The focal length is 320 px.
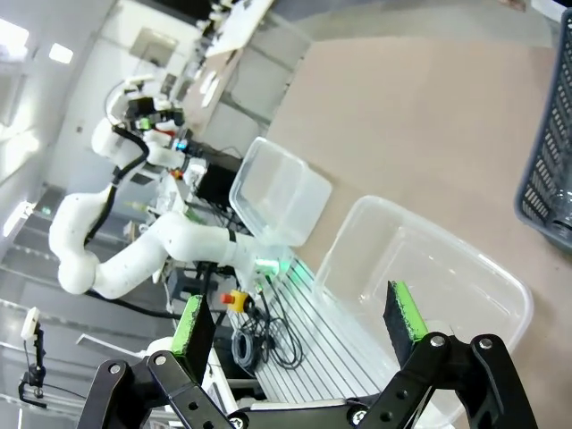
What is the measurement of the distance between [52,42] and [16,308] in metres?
3.633

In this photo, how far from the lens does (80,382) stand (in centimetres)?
282.7

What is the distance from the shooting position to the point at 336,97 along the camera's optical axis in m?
0.820

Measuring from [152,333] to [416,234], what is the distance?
4.269 m

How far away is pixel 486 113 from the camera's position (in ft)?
1.465

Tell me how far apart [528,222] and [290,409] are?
31.9 centimetres

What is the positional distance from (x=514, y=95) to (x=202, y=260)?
0.888 metres

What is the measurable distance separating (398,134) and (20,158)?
5.275m

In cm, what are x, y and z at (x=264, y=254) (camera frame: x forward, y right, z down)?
(104.8, -6.7, 10.6)

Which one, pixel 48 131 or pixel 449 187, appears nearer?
pixel 449 187

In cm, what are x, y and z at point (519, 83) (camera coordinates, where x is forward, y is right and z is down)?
(39.6, 38.1, -22.5)

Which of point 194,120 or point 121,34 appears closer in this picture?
point 194,120

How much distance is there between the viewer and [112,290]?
32.81 inches

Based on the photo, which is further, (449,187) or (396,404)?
(449,187)

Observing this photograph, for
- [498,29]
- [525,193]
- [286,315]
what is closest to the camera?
[525,193]

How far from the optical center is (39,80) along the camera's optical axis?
10.975ft

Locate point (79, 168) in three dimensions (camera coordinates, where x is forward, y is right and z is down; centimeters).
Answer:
(477.8, -357.1, -91.5)

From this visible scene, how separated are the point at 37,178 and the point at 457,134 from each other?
19.964 feet

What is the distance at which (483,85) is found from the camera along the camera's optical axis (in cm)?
45.8

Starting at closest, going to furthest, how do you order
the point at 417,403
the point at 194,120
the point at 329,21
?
the point at 417,403 < the point at 194,120 < the point at 329,21

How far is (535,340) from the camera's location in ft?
1.003

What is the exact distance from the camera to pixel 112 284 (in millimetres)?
832

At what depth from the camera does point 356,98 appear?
747 mm
